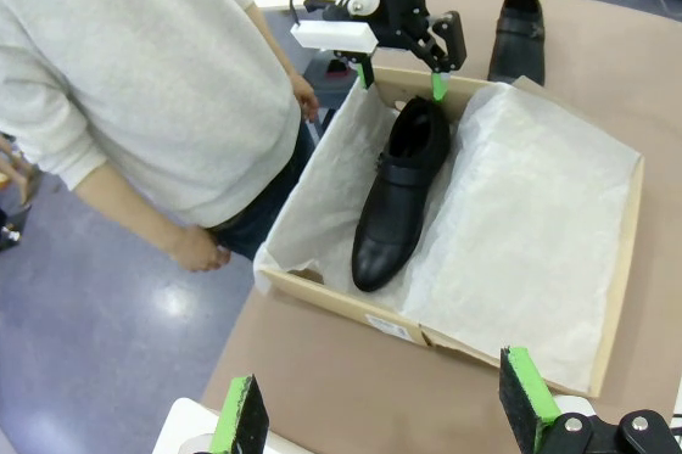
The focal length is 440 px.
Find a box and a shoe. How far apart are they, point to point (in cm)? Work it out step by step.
Box: at (398, 87), depth ~ 63.0 cm
Shoe: at (414, 155), depth ~ 59.3 cm
Difference across the image ~ 11.1 cm
Depth difference = 63.0 - 59.3 = 3.7 cm
Distance = sqrt(difference across the image**2 + depth difference**2) = sqrt(11.1**2 + 3.7**2) = 11.7 cm
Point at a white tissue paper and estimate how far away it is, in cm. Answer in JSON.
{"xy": [512, 263], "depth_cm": 47.0}
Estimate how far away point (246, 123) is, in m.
0.669
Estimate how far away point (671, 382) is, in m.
0.434
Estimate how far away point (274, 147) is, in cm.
76.0
